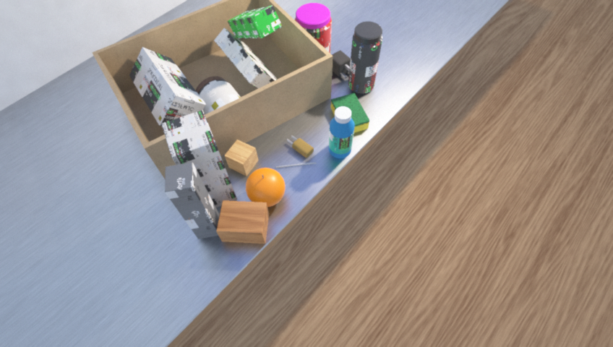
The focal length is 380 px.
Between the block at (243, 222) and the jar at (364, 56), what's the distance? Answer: Roughly 41.2 centimeters
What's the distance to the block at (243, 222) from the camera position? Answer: Roughly 64.6 centimeters
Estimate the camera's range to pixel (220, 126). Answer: Roughly 71.3 centimeters
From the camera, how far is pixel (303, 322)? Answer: Roughly 122.6 centimeters
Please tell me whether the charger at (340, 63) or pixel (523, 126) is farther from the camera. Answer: Pixel (523, 126)
